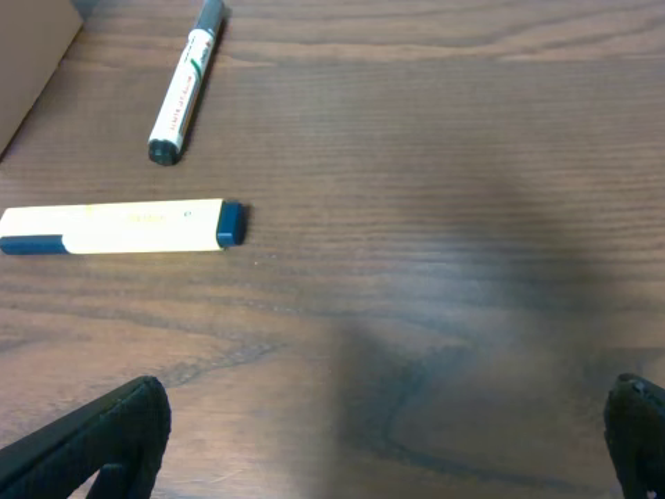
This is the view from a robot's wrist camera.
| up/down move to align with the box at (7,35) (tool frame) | Up: 3.0 inches. |
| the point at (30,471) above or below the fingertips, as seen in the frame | Below. |
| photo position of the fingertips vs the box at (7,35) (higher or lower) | Lower. |
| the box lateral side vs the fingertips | Left. |
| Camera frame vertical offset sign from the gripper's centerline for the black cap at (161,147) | Up. |
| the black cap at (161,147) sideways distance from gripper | Left: 4.7 inches. |
